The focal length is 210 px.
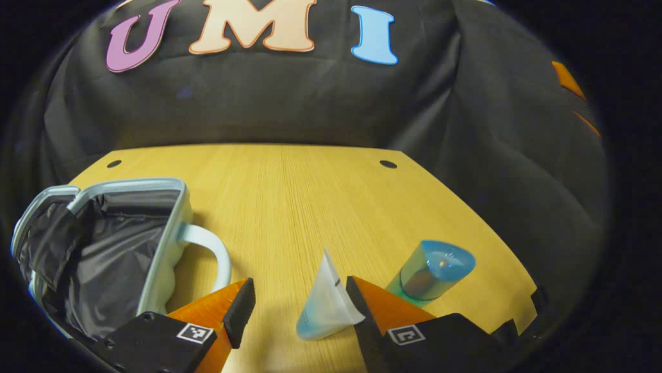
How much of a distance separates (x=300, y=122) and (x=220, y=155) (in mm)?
264

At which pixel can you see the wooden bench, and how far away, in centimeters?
[291, 205], 35.1 centimeters

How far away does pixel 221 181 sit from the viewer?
15.21 inches

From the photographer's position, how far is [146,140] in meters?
0.47

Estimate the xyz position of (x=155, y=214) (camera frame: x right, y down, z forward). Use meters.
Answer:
(-0.258, 0.043, 0.219)

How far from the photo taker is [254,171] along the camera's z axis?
0.44 metres

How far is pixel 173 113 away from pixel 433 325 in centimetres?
72.9

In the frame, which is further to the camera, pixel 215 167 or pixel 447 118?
pixel 447 118

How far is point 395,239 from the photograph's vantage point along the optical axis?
31.6 cm

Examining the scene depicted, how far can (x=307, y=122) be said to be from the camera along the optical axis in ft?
2.00

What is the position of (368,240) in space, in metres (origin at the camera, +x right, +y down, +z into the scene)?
(0.060, 0.093, 0.304)

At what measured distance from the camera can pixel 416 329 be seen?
64 mm

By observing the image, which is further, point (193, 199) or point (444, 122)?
point (444, 122)

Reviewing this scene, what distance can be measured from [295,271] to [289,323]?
7.8 cm

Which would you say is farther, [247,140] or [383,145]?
[383,145]

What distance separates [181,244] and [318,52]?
612 mm

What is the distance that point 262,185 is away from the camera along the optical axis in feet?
1.29

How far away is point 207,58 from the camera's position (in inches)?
15.17
